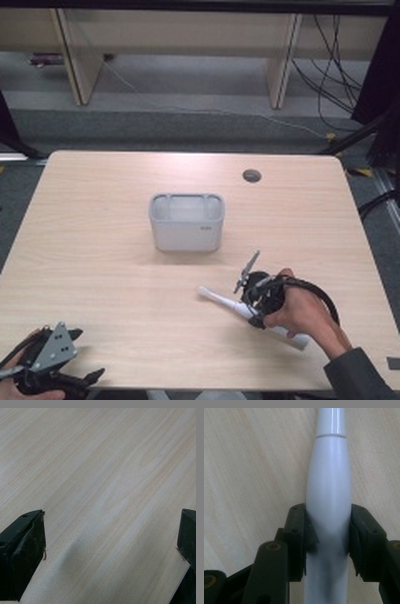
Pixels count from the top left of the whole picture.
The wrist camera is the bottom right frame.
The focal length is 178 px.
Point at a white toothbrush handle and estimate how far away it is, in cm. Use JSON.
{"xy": [329, 509], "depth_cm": 8.3}
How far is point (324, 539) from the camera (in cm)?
8.5
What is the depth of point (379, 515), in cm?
12.0
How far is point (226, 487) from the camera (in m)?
0.115
